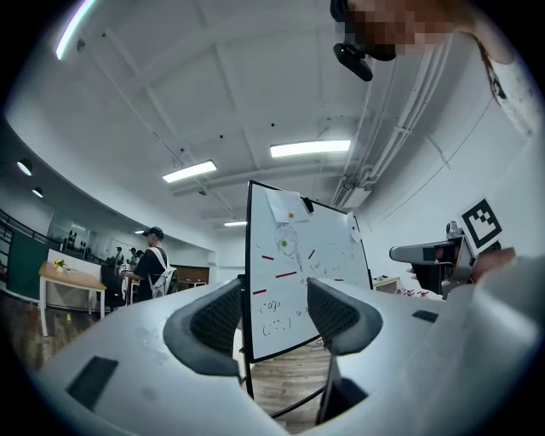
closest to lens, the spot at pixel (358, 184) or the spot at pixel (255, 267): The spot at pixel (255, 267).
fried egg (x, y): No fried egg in view.
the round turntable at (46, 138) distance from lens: Round turntable not visible.
